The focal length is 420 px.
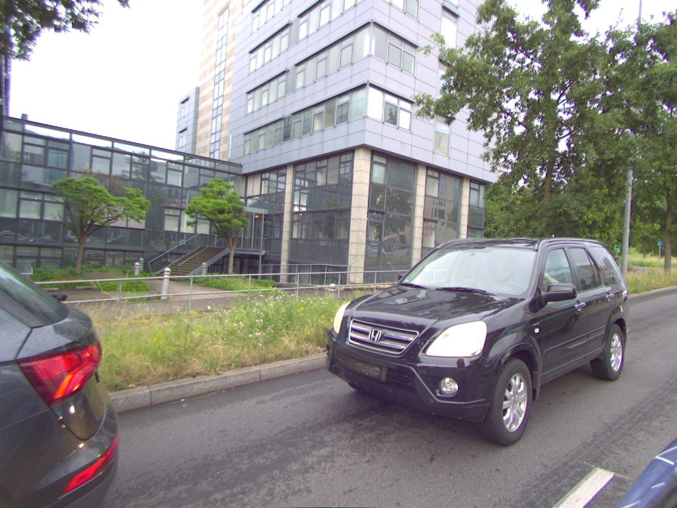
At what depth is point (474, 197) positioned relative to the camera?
31.2m

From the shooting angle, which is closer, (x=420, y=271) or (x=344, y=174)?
(x=420, y=271)

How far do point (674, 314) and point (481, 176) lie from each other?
69.4 ft

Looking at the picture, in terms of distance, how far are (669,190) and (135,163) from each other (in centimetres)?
3497

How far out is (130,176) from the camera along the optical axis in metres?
35.2

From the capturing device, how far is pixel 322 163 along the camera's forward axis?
27.2 m

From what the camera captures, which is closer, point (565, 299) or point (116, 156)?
point (565, 299)

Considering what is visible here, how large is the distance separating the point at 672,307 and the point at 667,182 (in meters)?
14.0

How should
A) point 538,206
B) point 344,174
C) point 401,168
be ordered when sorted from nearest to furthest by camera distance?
point 538,206, point 401,168, point 344,174

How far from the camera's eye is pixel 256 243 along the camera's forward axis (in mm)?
36299

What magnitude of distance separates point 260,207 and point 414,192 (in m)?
12.9

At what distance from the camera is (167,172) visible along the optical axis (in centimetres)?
3509

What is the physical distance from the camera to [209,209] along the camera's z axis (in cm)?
2474

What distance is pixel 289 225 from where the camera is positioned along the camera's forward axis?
2985cm

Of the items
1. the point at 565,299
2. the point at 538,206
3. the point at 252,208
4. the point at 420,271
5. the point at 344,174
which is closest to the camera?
the point at 565,299

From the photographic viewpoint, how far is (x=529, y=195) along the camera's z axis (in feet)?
50.0

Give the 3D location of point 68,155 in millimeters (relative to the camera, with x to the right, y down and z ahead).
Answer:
(-17853, -6228, 27400)

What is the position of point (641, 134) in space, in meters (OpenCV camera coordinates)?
(7.86, -2.98, 10.99)

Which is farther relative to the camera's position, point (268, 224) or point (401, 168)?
point (268, 224)

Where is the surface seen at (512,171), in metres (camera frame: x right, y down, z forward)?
(6.31, -2.89, 15.32)

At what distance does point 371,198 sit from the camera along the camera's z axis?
24.7m

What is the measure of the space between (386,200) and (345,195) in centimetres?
249

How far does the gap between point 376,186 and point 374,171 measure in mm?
917
